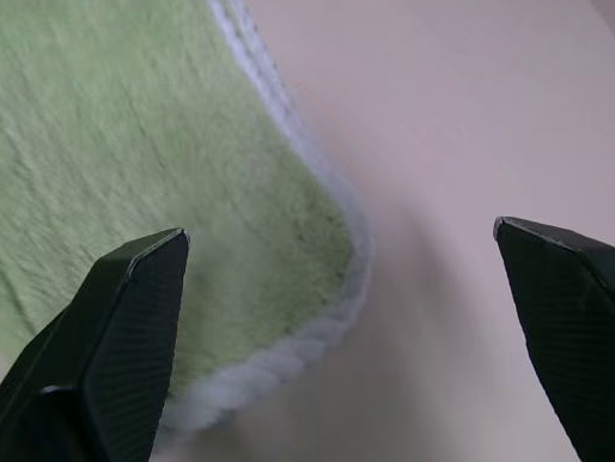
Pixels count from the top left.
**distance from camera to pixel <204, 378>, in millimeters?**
113 millimeters.

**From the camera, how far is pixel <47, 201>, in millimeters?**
113 millimeters.

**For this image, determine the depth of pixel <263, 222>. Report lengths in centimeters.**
13.5 centimeters.

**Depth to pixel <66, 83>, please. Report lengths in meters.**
0.128 meters.

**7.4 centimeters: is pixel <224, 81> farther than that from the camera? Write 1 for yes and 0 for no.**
1

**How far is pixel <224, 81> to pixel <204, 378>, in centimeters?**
8.9 centimeters.

